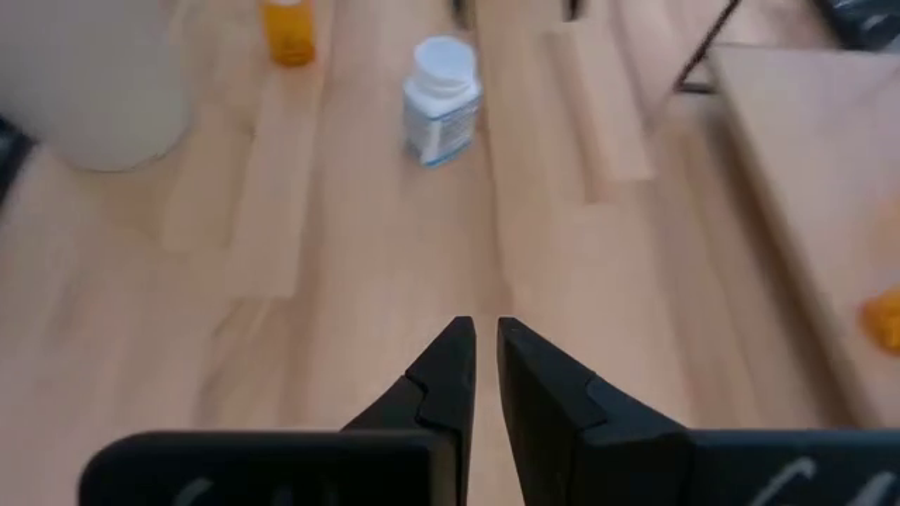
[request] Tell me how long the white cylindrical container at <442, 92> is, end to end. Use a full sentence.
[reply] Along its longest axis, the white cylindrical container at <442, 92> measures 87 mm.
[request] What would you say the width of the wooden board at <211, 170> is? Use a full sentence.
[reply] To grasp the wooden board at <211, 170>, the gripper must open about 46 mm.
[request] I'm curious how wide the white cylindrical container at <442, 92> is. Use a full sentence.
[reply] A grasp on the white cylindrical container at <442, 92> requires a jaw opening of about 51 mm.
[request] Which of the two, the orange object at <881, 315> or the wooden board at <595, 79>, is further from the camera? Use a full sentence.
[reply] Looking at the orange object at <881, 315> and the wooden board at <595, 79>, the one further back is the wooden board.
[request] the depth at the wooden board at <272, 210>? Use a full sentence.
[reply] Along the camera's viewing axis, the wooden board at <272, 210> is 320 mm out.
